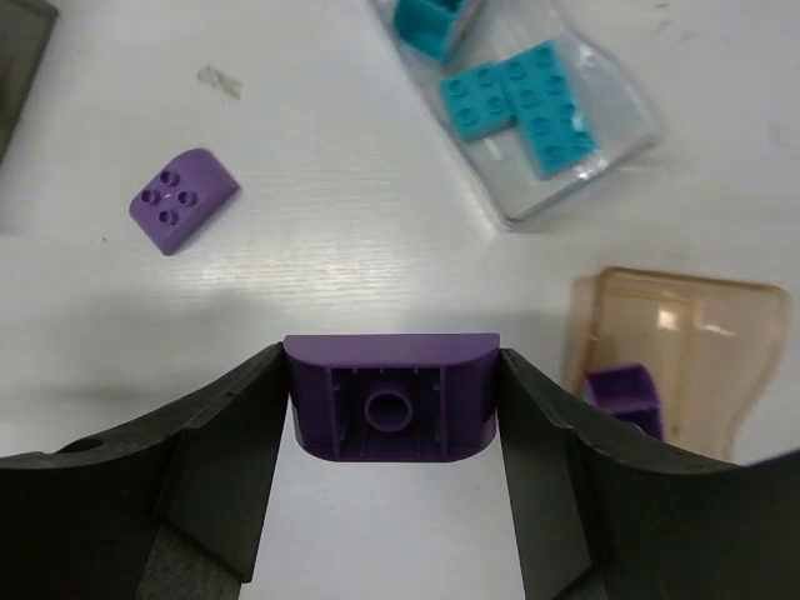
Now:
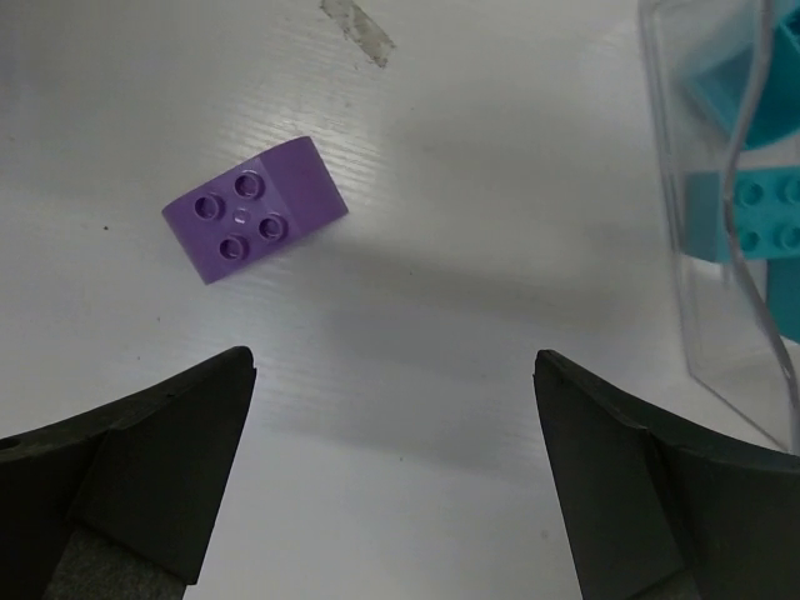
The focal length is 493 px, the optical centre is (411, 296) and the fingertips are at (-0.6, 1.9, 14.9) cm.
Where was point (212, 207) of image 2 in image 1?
[150, 195]
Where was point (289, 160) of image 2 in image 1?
[191, 159]
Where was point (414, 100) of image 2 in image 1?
[261, 111]
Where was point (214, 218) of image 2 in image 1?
[152, 200]
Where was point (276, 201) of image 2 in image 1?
[188, 183]
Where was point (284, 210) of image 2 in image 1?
[193, 187]
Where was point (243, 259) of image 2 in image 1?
[174, 223]
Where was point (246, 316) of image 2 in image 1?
[193, 270]
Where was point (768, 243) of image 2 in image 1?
[485, 116]
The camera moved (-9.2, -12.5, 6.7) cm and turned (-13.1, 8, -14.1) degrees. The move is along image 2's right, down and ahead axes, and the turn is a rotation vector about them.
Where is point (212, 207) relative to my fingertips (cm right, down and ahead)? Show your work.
In image 1: (150, 195)
Lens distortion: small
Corrected for the turn = (150, 195) rotated by (13.1, -8, 14.1) degrees = (78, -31)
Shift in y = -31 - 207 = -238 px
Pixels from centre = -31 - 296 = -327 px
Depth = (focal length · move down - pixels from centre · move ahead) / shift = (493 · (-12.5) - (-327) · 6.7) / (-238) = (-6162.5 - (-2190.9)) / (-238) = -3971.6 / (-238) = 16.7 cm
Right of the camera = (x - centre x) · depth / focal length = (212 - 411) · 16.7 / 493 = -6.7 cm
Down from the camera = (y - centre y) · depth / focal length = (207 - 296) · 16.7 / 493 = -3.0 cm
From the fingertips = (right, down, depth) - fingertips = (-6.7, -3.0, 16.7) - (-0.6, 1.9, 14.9) = (-6.1, -4.9, 1.8) cm
Between the fingers? no
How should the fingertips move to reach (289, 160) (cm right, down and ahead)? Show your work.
In image 1: (191, 159)
Lens distortion: small
Corrected for the turn = (191, 159) rotated by (13.1, -8, 14.1) degrees = (135, -61)
Shift in y = -61 - 160 = -221 px
Pixels from centre = -61 - 296 = -357 px
Depth = (focal length · move down - pixels from centre · move ahead) / shift = (493 · (-12.5) - (-357) · 6.7) / (-221) = (-6162.5 - (-2391.9)) / (-221) = -3770.6 / (-221) = 17.1 cm
Right of the camera = (x - centre x) · depth / focal length = (289 - 411) · 17.1 / 493 = -4.2 cm
Down from the camera = (y - centre y) · depth / focal length = (160 - 296) · 17.1 / 493 = -4.7 cm
From the fingertips = (right, down, depth) - fingertips = (-4.2, -4.7, 17.1) - (-0.6, 1.9, 14.9) = (-3.6, -6.6, 2.2) cm
Between the fingers? no
